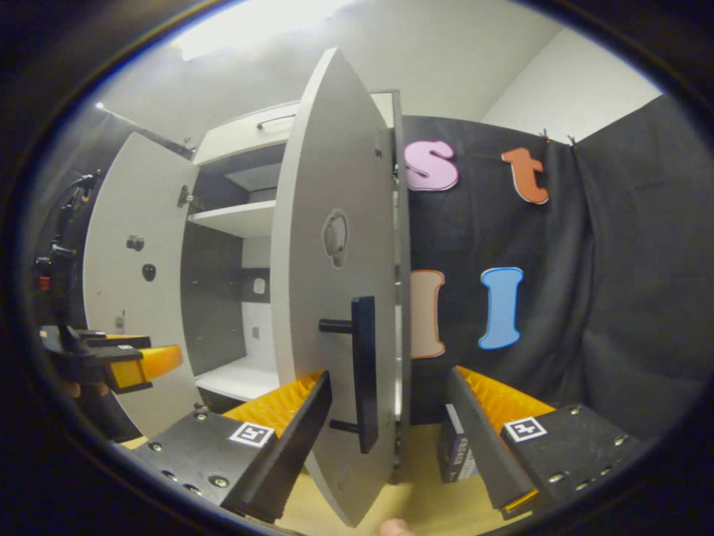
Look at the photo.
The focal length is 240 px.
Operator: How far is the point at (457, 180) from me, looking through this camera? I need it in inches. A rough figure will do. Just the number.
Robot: 27
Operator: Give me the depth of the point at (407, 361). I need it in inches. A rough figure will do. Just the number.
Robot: 14
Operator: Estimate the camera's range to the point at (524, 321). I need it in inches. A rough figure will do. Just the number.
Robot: 25
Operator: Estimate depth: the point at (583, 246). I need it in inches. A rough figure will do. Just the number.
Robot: 21
